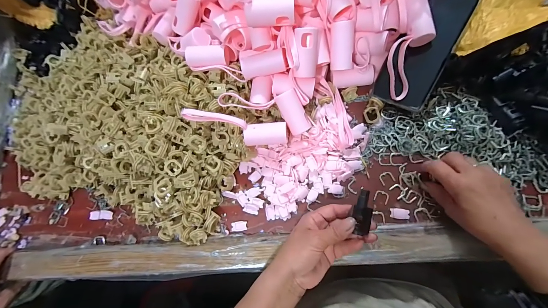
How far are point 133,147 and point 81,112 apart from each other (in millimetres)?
122

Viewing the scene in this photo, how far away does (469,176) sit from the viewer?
0.27 meters

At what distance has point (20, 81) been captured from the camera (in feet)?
1.56

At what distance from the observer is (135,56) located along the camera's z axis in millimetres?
411

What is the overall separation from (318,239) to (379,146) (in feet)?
0.58

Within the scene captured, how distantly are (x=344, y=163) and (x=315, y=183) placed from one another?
52 millimetres

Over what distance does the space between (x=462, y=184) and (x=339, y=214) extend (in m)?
0.14

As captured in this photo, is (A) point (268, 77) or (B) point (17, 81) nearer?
(A) point (268, 77)

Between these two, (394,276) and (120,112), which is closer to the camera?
(120,112)

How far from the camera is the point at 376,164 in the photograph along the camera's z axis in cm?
35.1

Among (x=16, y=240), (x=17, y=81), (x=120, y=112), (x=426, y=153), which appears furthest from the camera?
(x=17, y=81)

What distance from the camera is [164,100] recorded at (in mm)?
374

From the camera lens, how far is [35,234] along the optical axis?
0.42 metres

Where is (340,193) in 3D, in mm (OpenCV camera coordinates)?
(99, 59, 347)

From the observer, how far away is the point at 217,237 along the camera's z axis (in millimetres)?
360

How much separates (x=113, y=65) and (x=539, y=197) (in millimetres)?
669

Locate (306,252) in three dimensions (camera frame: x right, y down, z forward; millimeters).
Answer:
(37, 111, 265)

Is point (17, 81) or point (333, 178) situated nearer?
point (333, 178)

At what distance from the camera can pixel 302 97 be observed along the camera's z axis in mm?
334

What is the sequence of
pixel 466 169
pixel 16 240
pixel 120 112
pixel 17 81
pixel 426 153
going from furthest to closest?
1. pixel 17 81
2. pixel 16 240
3. pixel 120 112
4. pixel 426 153
5. pixel 466 169

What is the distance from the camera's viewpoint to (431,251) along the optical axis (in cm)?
30.0

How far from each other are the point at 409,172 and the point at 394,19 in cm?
21.6

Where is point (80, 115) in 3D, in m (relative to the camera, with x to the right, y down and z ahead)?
(-0.318, -0.063, 0.385)
